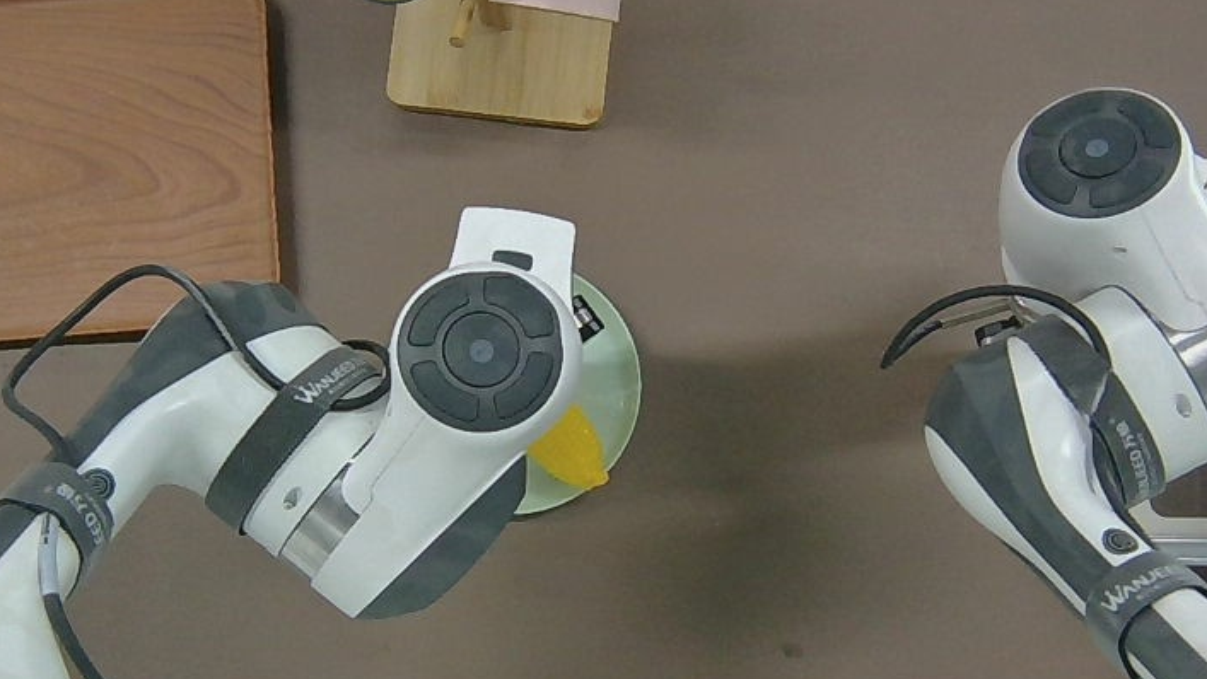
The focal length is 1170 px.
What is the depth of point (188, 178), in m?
0.854
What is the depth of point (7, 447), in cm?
84.1
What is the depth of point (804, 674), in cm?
83.8
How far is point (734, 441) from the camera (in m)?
0.847
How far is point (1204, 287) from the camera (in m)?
0.515
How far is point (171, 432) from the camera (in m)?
0.502
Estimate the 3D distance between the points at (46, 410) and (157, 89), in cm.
24.8
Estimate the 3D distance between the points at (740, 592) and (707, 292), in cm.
21.9
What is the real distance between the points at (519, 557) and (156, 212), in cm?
36.4
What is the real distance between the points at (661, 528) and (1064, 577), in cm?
37.3
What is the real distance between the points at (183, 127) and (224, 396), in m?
0.424
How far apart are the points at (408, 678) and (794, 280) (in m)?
0.402
